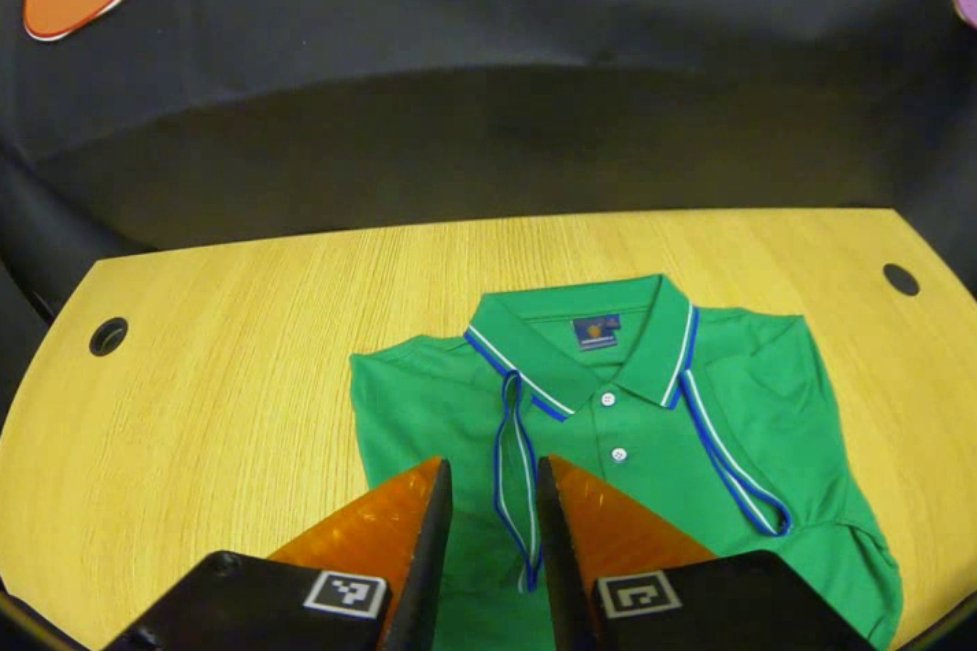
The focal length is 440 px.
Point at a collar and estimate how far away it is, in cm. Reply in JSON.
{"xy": [504, 340], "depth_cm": 29.6}
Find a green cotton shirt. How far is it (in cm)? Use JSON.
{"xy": [602, 374], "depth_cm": 27.3}
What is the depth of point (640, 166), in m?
0.365
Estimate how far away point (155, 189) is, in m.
0.337
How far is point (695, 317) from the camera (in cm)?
29.4
